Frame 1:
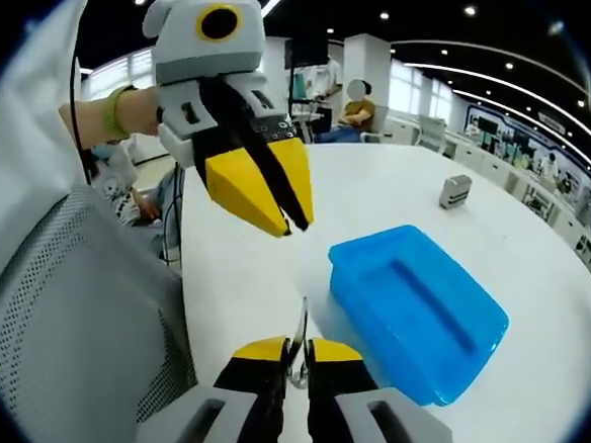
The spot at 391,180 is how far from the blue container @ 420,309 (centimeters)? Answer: Best guess: 38.1cm.
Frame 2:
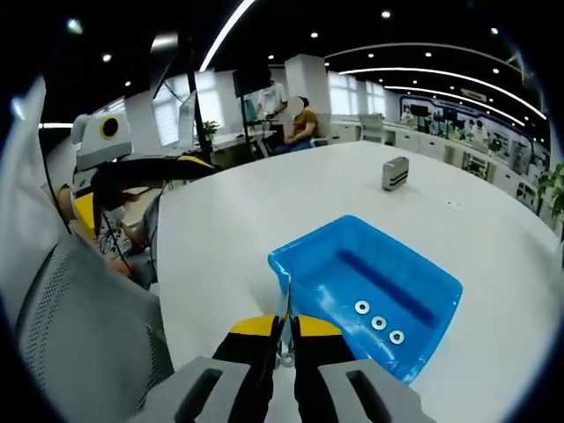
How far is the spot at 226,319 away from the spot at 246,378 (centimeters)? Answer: My estimate is 15.1cm.
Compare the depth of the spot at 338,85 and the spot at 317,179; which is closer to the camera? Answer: The spot at 317,179 is nearer the lens.
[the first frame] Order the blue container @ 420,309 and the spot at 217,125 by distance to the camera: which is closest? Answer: The nearer one is the spot at 217,125.
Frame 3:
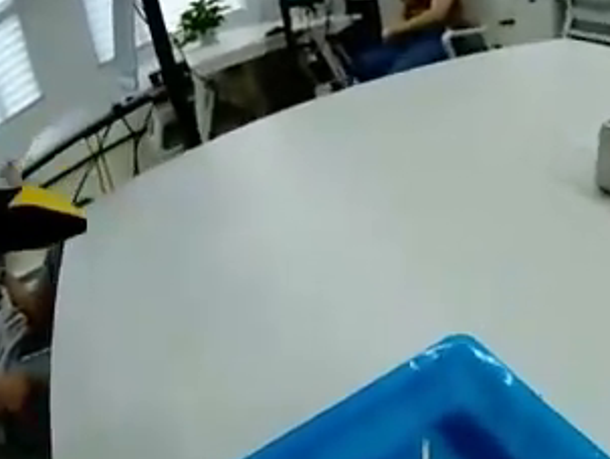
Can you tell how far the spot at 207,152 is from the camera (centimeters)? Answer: I'd say 64.6cm.
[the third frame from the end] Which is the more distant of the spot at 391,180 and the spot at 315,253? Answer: My answer is the spot at 391,180.
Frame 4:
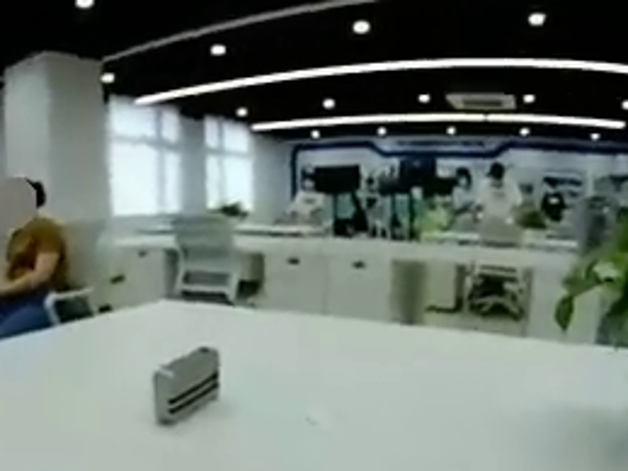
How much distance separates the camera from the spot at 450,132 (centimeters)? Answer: 588.0cm, roughly.
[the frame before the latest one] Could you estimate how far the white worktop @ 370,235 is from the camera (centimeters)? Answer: I'd say 34.6cm.
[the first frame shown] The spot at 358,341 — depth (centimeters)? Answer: Roughly 16.5cm from the viewpoint.
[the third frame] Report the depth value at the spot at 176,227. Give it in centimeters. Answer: About 45.7cm.
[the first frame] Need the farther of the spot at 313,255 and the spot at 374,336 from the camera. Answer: The more distant is the spot at 313,255.
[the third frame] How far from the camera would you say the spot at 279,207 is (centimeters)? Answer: That's 42.8cm.
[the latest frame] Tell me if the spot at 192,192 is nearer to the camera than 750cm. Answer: yes
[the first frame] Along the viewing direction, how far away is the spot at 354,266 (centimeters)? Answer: Looks like 21.2cm.
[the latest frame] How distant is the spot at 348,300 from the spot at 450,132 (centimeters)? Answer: Approximately 377.0cm.
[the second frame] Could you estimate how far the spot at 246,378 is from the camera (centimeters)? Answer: I'd estimate 4.5cm.
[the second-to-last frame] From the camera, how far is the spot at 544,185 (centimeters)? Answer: The camera is 34.4cm from the spot at 544,185.
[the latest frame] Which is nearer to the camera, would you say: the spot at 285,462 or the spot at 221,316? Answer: That's the spot at 285,462.
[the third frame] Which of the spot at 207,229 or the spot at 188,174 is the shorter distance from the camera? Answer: The spot at 207,229 sits closer.
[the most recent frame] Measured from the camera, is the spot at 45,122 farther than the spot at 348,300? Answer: yes
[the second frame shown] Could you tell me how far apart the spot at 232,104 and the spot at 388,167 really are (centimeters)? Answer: About 424.7cm apart.
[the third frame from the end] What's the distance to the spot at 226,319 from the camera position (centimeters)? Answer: 17.7cm, roughly.
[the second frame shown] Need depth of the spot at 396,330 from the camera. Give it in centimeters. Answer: It's about 13.5cm away.
